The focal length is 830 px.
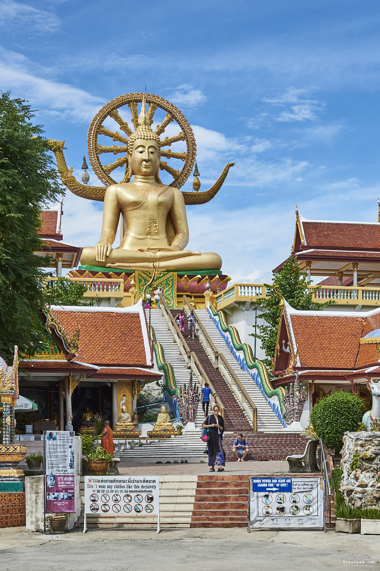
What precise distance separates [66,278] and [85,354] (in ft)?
22.0

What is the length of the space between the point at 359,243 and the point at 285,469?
84.8 ft

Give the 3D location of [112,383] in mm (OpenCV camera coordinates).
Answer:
(-2443, 3090, 26281)

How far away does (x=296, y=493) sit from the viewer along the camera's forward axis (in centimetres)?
1345

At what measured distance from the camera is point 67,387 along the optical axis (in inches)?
934

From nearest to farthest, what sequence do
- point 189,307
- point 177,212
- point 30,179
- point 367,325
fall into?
point 30,179 < point 367,325 < point 189,307 < point 177,212

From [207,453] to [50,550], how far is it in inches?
372

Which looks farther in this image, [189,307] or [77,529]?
[189,307]

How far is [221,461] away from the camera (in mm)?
17422

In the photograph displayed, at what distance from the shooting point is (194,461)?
22547 mm

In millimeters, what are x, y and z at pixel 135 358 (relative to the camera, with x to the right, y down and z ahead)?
(-1721, 2289, 26266)

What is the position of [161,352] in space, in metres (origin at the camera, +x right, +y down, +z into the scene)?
(-1.00, 2.35, 29.11)

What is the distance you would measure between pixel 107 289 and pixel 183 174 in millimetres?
9248

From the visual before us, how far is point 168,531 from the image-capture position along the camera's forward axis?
1392 cm

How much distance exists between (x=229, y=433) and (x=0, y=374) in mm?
9928

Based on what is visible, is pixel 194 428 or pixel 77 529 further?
pixel 194 428

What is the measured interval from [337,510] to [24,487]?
18.3 ft

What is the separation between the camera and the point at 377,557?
11148 mm

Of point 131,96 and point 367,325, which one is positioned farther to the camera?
point 131,96

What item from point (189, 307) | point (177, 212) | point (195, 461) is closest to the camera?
point (195, 461)

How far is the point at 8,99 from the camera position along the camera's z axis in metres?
19.5

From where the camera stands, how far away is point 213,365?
29969 millimetres

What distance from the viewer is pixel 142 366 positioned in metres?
25.9
